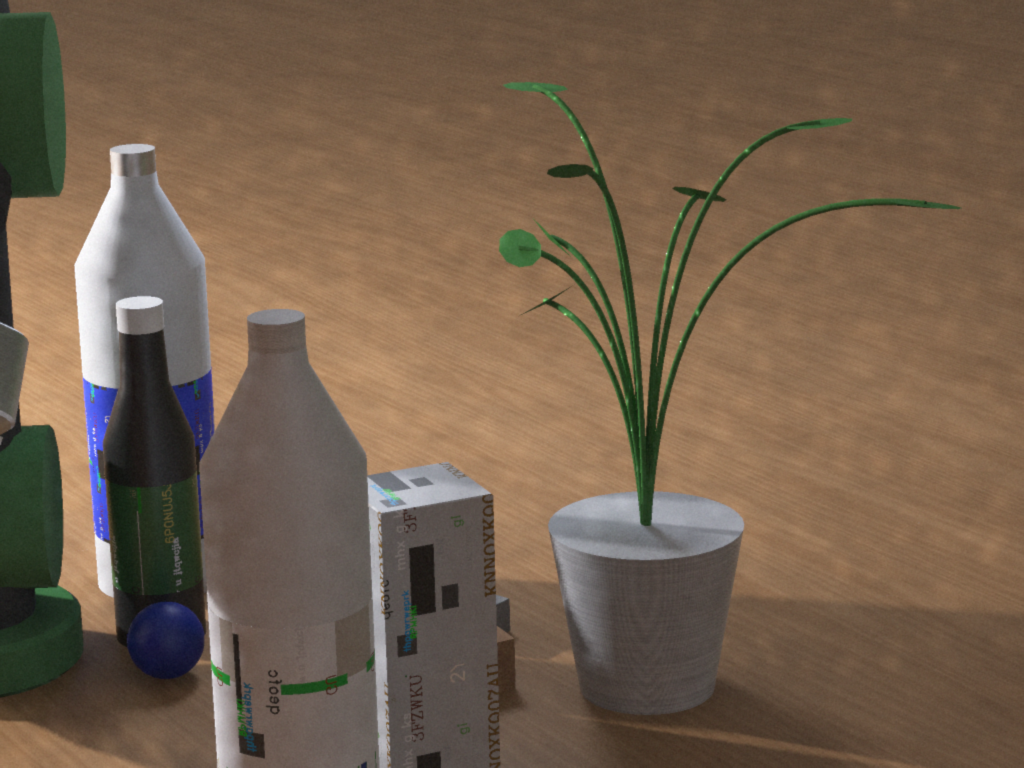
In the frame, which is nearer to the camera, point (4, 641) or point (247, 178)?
point (4, 641)

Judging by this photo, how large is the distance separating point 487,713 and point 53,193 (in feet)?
1.274

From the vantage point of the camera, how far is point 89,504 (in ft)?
6.572

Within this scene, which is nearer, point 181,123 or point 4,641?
point 4,641

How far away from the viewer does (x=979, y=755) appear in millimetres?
1548

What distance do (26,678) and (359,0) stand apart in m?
2.801

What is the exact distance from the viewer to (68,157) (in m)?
3.209

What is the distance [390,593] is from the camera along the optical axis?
1.440 meters

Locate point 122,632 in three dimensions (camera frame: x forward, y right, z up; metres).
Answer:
(1.734, -0.259, -0.165)

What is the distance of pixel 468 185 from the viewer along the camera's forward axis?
3014 millimetres

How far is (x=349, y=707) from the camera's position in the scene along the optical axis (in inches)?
54.48

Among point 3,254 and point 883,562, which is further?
point 883,562

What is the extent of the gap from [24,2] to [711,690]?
303.8 centimetres

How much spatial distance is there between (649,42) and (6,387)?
256.0 cm

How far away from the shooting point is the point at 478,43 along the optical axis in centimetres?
391.8

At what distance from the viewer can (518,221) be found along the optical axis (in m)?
2.842

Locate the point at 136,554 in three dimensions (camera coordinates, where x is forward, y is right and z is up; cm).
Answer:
(170.7, -24.6, -11.2)
